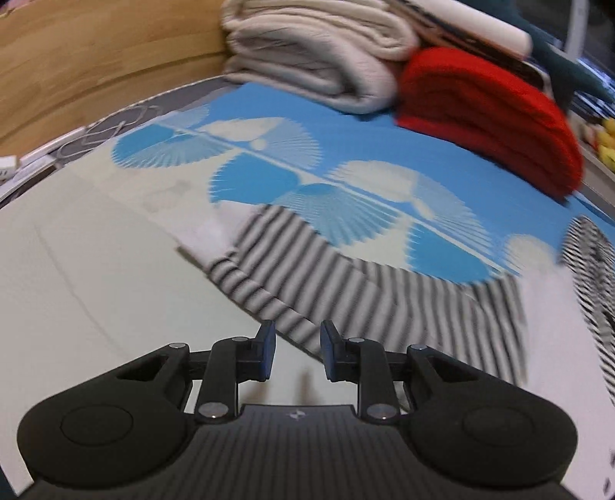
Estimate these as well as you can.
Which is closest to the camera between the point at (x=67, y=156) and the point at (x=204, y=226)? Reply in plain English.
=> In the comparison between the point at (x=67, y=156) and the point at (x=204, y=226), the closer to the camera is the point at (x=204, y=226).
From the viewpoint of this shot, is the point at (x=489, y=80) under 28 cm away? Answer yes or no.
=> no
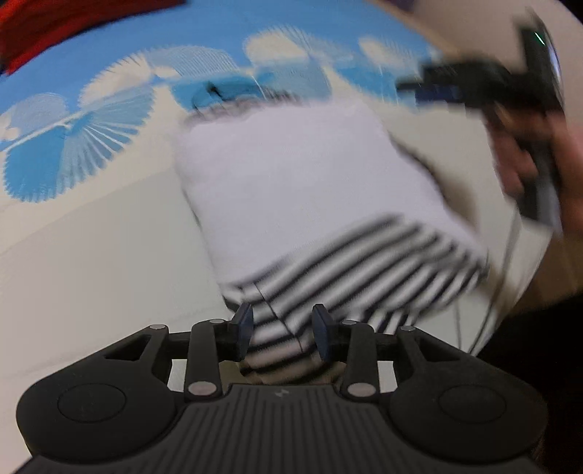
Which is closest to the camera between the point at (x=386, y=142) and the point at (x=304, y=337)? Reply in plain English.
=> In the comparison between the point at (x=386, y=142) and the point at (x=304, y=337), the closer to the camera is the point at (x=304, y=337).
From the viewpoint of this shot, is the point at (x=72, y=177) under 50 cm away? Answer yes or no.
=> yes
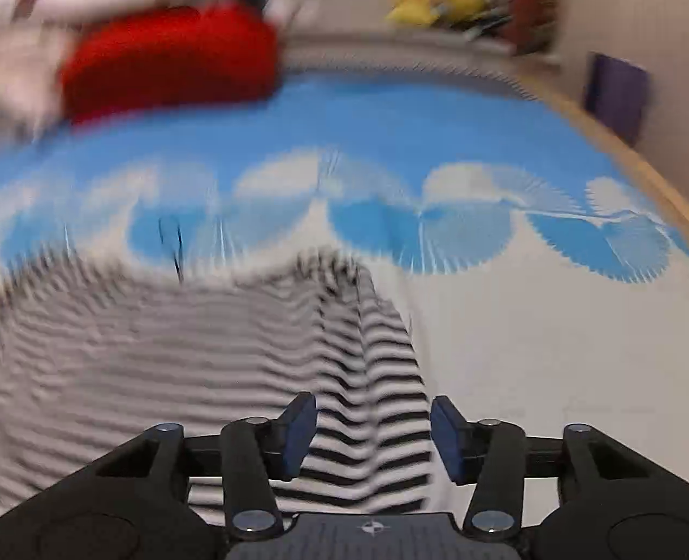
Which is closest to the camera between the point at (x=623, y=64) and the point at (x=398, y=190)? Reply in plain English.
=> In the comparison between the point at (x=623, y=64) and the point at (x=398, y=190), the closer to the camera is the point at (x=398, y=190).
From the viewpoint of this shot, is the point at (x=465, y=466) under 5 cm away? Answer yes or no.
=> no
